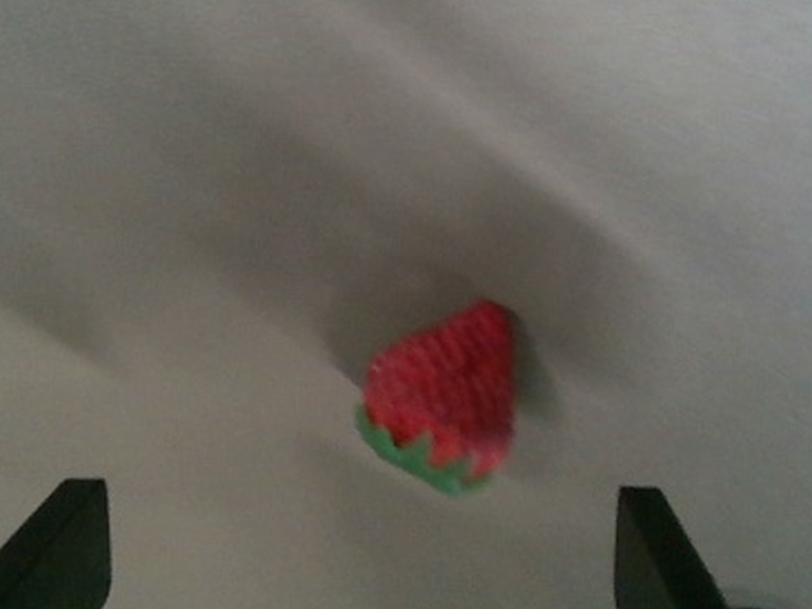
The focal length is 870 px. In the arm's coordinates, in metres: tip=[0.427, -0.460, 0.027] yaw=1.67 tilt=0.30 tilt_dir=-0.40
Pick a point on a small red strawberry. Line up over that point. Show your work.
Small red strawberry: pixel (439, 394)
Where the gripper would land: (393, 435)
Error right in the image ≈ 0.014 m
Error up in the image ≈ 0.026 m
Image right, in the arm's axes = (cos(yaw), sin(yaw)) = (cos(1.67), sin(1.67)) = (-0.099, 0.995)
Image up, in the arm's axes = (-sin(yaw), cos(yaw)) = (-0.995, -0.099)
Move = error right × image right + error up × image up = 0.014 × (-0.099, 0.995) + 0.026 × (-0.995, -0.099) = (-0.027, 0.011) m
Target = tip + move = (0.427, -0.460) + (-0.027, 0.011) = (0.400, -0.449) m
Distance to move = √((-0.027)² + 0.011²) = 0.029 m
Lined up before the move (within 0.02 m)? 0.029 ≥ 0.02, so no
